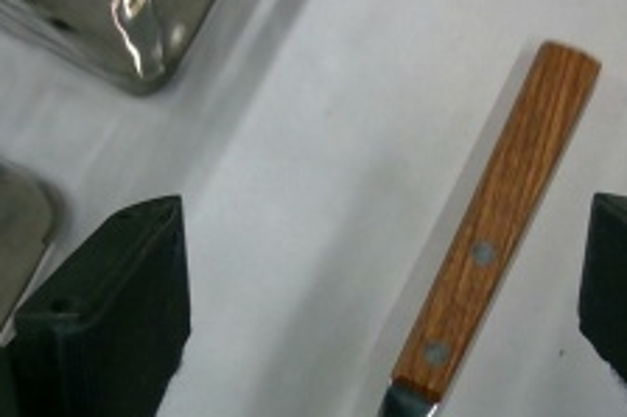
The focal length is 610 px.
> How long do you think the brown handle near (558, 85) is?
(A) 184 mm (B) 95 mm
B
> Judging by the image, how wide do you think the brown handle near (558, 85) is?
15 mm.
